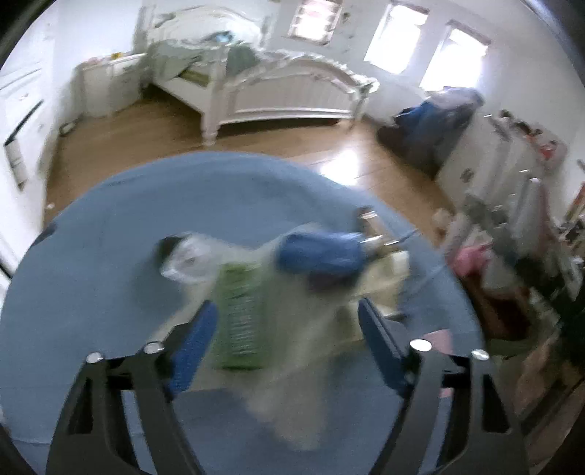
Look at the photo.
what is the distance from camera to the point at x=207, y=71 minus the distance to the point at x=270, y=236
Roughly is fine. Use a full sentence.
Relative to the camera, the point at x=207, y=71 is deeper than the point at x=270, y=236 by 34 inches.
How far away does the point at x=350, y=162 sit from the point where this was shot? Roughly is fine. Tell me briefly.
The point at x=350, y=162 is at a depth of 70 inches.
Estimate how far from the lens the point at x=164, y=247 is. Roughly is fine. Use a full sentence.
Looking through the camera, the point at x=164, y=247 is about 7 inches away.
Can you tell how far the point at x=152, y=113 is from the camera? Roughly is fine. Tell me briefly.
The point at x=152, y=113 sits 64 inches from the camera.
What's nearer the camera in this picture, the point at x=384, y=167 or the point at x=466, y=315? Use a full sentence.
The nearer to the camera, of the point at x=384, y=167 and the point at x=466, y=315, is the point at x=466, y=315.
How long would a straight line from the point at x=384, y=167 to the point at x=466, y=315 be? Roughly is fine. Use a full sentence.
The point at x=384, y=167 and the point at x=466, y=315 sit about 81 inches from each other.
